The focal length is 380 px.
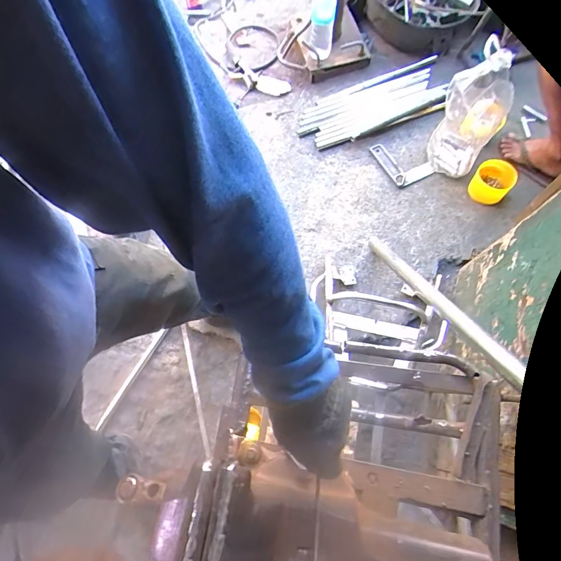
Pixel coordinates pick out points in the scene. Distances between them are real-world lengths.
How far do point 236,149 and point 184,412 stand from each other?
3.257 ft

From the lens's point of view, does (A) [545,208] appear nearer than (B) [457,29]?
Yes

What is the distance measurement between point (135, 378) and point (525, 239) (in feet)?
3.56

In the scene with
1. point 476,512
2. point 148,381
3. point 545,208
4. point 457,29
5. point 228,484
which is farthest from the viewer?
point 457,29

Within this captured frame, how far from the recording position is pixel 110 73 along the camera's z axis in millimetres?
145

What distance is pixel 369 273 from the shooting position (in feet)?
3.76

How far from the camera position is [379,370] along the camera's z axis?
0.60 metres

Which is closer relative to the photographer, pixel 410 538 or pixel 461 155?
pixel 410 538

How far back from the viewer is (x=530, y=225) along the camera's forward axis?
843 mm

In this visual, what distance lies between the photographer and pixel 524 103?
4.331 feet

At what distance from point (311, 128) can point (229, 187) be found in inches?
47.36

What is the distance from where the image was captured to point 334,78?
4.540 ft

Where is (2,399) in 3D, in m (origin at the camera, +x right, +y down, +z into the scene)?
(-0.207, 0.089, 0.280)

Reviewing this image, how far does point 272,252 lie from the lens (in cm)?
24.7

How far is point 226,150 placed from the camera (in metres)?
0.20

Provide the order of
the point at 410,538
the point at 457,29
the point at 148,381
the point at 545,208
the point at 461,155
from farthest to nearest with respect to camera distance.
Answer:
the point at 457,29 → the point at 461,155 → the point at 148,381 → the point at 545,208 → the point at 410,538

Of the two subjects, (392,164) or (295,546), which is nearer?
(295,546)

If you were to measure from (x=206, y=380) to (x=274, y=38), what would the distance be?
126.3 centimetres

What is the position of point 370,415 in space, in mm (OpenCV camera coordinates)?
(134, 200, 556)

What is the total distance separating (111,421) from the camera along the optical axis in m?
1.06

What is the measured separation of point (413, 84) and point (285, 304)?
1389mm

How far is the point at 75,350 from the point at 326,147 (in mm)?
1128

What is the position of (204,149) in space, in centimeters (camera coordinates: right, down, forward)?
(-3.7, -6.4, 18.5)
